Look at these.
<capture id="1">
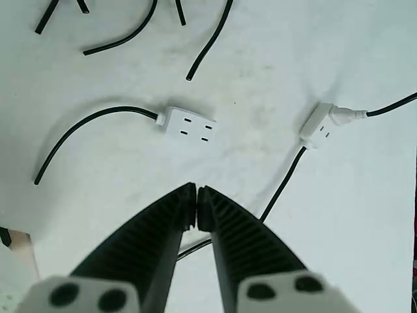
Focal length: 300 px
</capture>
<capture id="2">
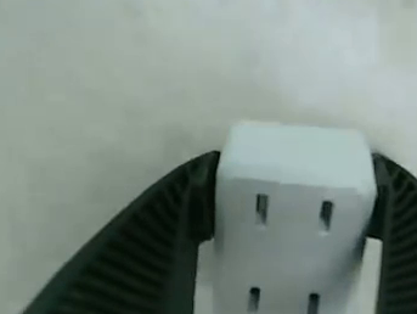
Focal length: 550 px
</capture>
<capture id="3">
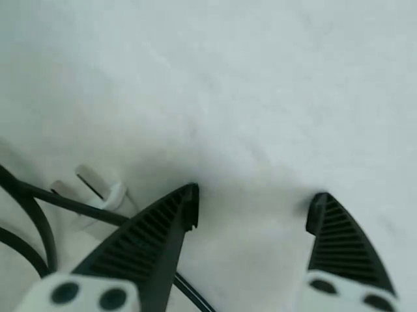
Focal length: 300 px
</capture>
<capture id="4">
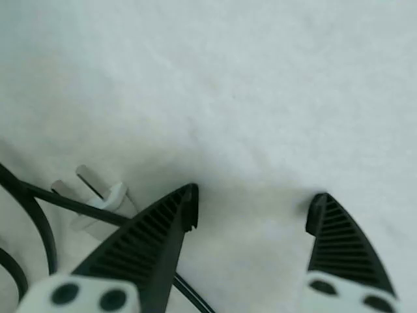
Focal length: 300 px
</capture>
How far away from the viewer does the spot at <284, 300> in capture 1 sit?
7.1 centimeters.
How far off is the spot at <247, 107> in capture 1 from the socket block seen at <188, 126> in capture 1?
7.3 centimeters.
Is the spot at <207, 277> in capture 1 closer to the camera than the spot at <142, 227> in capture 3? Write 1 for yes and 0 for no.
0
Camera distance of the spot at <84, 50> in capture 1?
24.1 centimeters.
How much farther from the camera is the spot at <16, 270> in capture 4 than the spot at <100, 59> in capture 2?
3.3 centimeters.
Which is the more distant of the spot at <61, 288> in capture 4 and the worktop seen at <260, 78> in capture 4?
The worktop seen at <260, 78> in capture 4.
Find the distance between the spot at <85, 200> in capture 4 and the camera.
15.5 centimeters.
